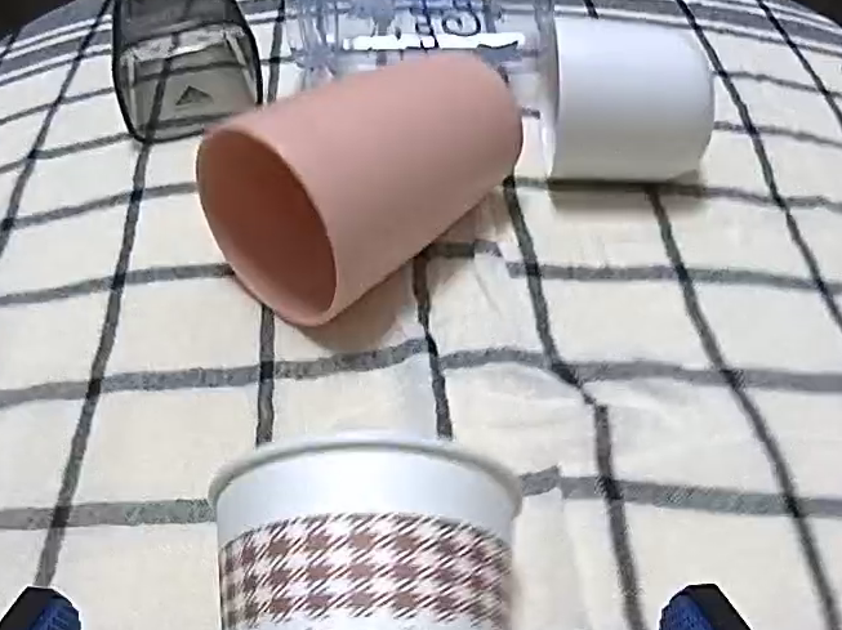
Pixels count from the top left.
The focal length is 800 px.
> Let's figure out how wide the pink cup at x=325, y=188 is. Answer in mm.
I'd put it at 65 mm.
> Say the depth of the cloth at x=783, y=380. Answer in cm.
It's 24.2 cm away.
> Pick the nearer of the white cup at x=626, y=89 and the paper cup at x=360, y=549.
The paper cup, it seems.
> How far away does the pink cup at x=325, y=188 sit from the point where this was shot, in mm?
The depth is 222 mm.
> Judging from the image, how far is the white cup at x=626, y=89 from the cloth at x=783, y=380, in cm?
roughly 11.8 cm
